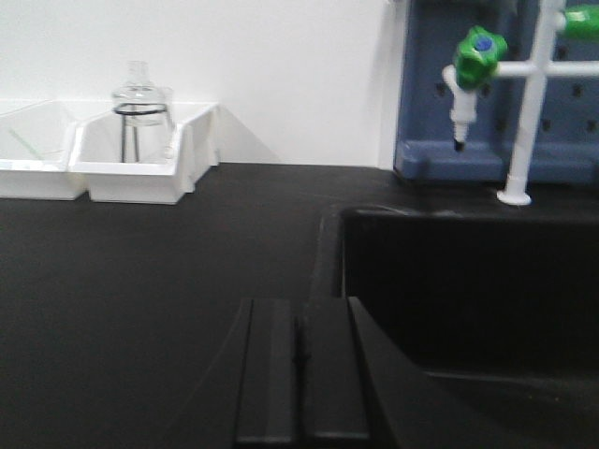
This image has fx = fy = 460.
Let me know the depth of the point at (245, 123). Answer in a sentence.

The point at (245, 123) lies at roughly 83.8 centimetres from the camera.

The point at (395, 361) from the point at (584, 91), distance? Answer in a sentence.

The distance of the point at (395, 361) from the point at (584, 91) is about 79.2 centimetres.

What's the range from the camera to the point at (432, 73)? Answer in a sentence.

The point at (432, 73) sits 74.0 centimetres from the camera.

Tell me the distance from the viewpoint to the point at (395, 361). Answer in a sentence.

Judging by eye, the point at (395, 361) is 9.0 centimetres from the camera.

